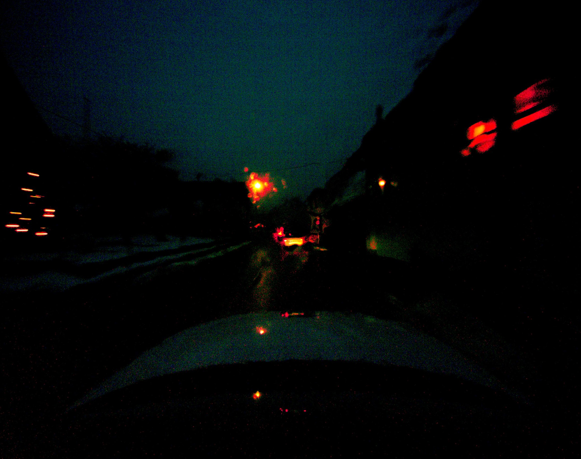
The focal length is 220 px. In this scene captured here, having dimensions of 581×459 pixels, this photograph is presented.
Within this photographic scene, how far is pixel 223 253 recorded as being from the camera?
14466 mm

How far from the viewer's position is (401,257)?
1087 centimetres

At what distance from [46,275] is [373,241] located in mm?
14484

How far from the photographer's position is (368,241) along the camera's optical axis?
46.5ft

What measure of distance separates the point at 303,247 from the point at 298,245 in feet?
1.68

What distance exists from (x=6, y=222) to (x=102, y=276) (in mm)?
9765

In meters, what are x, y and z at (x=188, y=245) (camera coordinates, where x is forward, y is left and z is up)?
(14.53, 7.11, -1.10)

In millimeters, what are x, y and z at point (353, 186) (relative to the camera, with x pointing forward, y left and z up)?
(20907, -5688, 3953)

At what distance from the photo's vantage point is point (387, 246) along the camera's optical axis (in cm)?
1231

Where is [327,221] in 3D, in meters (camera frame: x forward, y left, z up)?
(23.95, -3.62, 0.70)

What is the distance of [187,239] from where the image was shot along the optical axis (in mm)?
21177

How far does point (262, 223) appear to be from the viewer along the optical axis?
74.0 m

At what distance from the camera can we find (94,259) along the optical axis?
7.42 meters

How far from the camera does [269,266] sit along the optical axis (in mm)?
9020

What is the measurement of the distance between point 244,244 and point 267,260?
1278cm

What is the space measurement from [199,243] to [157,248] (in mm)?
3524

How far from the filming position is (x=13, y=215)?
385 inches
